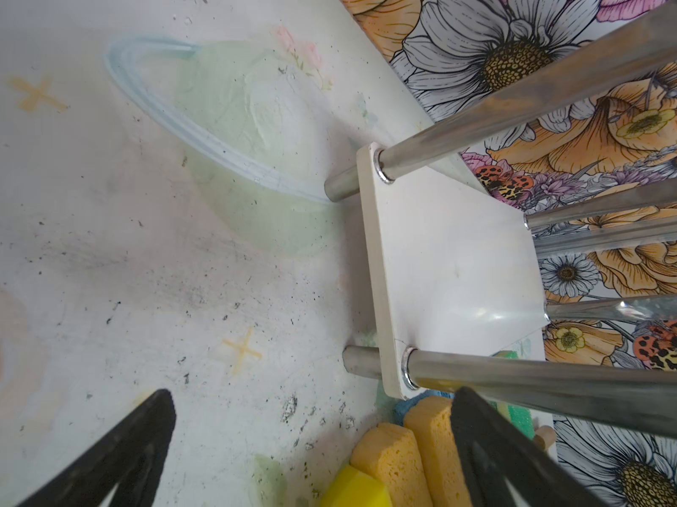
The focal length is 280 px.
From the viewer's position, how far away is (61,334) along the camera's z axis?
5.30 inches

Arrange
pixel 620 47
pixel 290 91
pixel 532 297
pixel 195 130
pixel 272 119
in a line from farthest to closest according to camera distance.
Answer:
pixel 532 297 > pixel 290 91 > pixel 272 119 > pixel 195 130 > pixel 620 47

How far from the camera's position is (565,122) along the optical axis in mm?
541

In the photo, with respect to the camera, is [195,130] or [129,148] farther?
[195,130]

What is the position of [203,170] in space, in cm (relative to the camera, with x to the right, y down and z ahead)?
(-10.1, -5.8, 20.2)

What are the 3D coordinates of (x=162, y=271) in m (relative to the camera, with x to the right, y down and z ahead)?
(-0.112, 0.011, 0.172)

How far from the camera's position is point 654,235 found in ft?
2.39

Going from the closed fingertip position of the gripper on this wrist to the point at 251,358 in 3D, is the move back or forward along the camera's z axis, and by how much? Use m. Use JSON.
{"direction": "forward", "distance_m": 0.110}

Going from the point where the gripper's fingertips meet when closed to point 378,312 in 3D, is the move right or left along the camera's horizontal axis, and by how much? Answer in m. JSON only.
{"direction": "right", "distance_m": 0.039}

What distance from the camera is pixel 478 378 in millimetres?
188

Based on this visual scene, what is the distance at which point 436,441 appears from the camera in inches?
10.75

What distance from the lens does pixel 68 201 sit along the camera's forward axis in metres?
0.14

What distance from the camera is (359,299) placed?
0.30m

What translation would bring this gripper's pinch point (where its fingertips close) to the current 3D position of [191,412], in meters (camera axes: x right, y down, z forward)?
(-0.083, 0.044, 0.076)

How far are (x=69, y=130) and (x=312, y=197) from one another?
0.18m

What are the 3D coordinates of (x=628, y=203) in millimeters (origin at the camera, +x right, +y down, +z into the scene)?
(452, -75, 485)

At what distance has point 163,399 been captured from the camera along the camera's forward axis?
0.276 ft

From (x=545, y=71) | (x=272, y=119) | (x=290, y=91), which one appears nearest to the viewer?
(x=545, y=71)

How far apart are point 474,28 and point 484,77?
0.08 m

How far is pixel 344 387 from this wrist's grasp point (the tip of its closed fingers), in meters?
0.18

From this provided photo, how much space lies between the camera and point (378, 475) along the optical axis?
0.23 metres

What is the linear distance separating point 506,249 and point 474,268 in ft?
0.47

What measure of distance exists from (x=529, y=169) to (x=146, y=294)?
74.4 centimetres

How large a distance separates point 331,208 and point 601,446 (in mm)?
810

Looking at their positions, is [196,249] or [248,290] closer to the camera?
[196,249]

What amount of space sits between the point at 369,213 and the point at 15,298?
220 mm

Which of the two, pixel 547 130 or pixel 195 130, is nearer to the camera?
pixel 195 130
